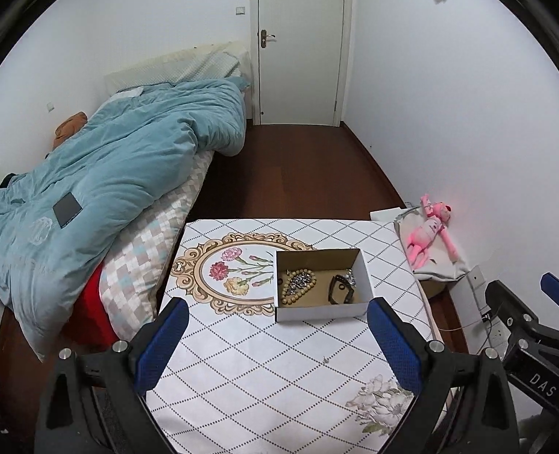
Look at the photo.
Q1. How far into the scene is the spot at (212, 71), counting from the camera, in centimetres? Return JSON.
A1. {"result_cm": 157.3}

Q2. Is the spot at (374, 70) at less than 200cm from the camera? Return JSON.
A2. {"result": true}

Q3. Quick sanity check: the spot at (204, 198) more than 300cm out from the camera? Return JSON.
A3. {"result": false}

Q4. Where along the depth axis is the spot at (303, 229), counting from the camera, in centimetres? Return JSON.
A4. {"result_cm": 55.9}

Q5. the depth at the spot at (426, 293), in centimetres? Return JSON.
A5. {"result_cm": 76.2}

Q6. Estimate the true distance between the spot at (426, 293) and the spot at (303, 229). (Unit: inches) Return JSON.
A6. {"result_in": 25.3}

